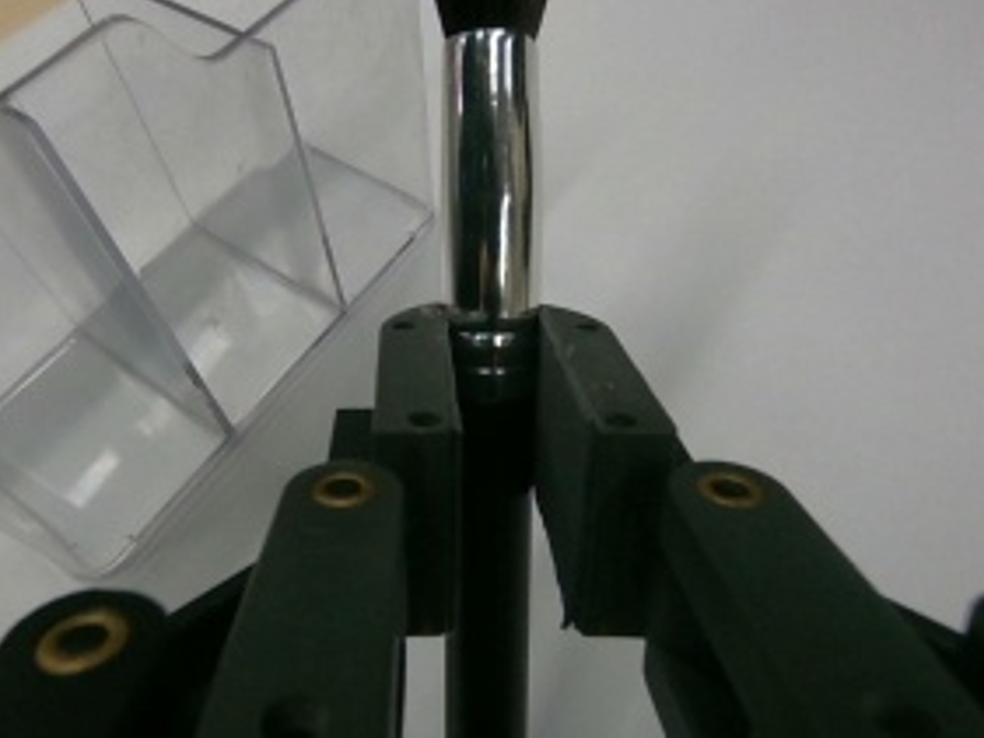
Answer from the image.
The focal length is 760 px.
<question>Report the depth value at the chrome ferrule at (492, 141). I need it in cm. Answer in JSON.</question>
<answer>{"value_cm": 8.4}</answer>
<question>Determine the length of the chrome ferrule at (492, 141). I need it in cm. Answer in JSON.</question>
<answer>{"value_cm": 3.3}</answer>
